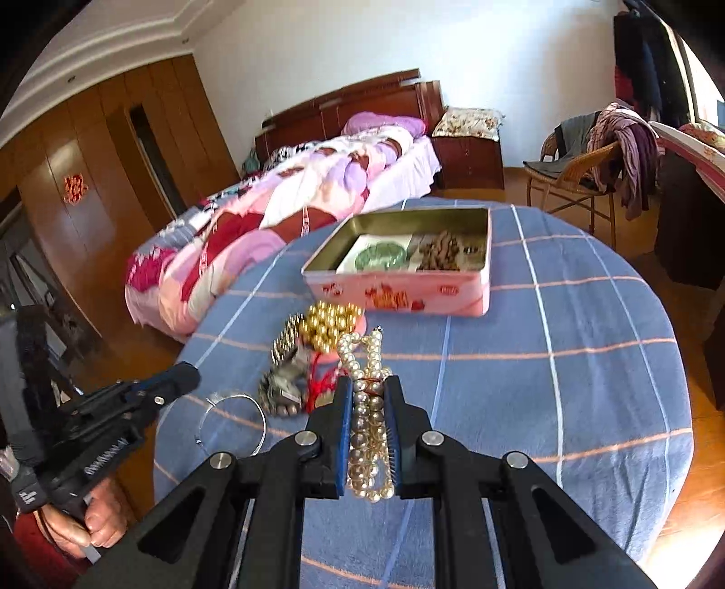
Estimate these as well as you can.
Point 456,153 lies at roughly 69.3in from the camera.
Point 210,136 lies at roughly 102.6in from the camera.
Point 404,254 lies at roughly 13.1in from the camera.
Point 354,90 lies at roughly 73.5in from the camera.
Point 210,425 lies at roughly 8.8in from the camera.
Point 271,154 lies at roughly 98.8in from the camera.
